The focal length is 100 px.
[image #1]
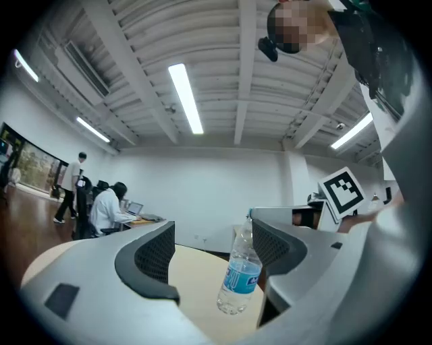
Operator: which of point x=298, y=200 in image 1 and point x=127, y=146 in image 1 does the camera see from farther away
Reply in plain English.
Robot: Of point x=298, y=200 in image 1 and point x=127, y=146 in image 1, the more distant from the viewpoint is point x=127, y=146 in image 1.
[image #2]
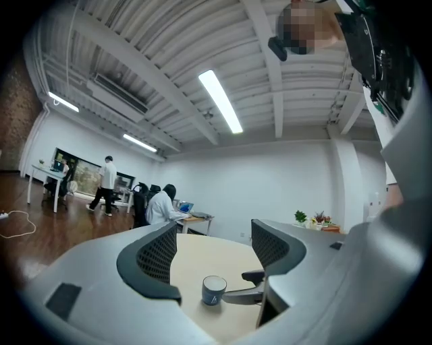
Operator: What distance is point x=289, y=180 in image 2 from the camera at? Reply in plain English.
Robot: The z-distance from the camera to point x=289, y=180 in image 2 is 2.00 m.
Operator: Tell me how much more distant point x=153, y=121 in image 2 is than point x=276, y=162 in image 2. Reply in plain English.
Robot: The extra depth of point x=153, y=121 in image 2 over point x=276, y=162 in image 2 is 0.50 m.
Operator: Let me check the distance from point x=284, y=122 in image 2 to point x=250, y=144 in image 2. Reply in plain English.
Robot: The distance separating point x=284, y=122 in image 2 and point x=250, y=144 in image 2 is roughly 1.05 m.
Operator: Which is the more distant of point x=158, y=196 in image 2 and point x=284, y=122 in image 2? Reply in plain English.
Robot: Of point x=158, y=196 in image 2 and point x=284, y=122 in image 2, the one with the larger depth is point x=284, y=122 in image 2.
